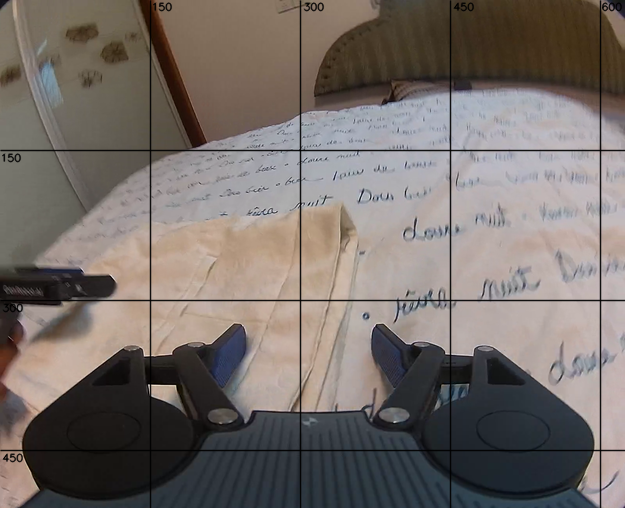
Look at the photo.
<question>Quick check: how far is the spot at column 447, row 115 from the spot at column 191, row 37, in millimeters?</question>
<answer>1500 millimetres</answer>
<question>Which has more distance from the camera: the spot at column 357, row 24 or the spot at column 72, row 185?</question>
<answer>the spot at column 357, row 24</answer>
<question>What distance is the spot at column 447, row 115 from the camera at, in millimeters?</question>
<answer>420 millimetres</answer>
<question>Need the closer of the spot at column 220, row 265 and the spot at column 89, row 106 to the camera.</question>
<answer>the spot at column 220, row 265</answer>
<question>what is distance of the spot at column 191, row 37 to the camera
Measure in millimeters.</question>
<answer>1141 millimetres</answer>
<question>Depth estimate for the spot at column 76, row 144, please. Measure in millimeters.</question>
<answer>819 millimetres</answer>
